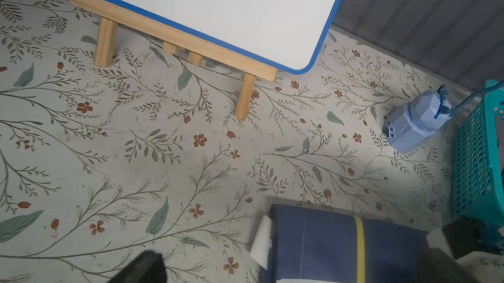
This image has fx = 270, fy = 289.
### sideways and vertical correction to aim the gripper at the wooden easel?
18.3 cm to the left and 4.3 cm up.

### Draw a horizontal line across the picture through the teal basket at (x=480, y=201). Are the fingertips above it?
No.

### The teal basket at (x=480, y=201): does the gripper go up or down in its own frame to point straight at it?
Down.

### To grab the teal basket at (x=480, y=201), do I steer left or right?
Right.

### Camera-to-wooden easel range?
28.3 cm.

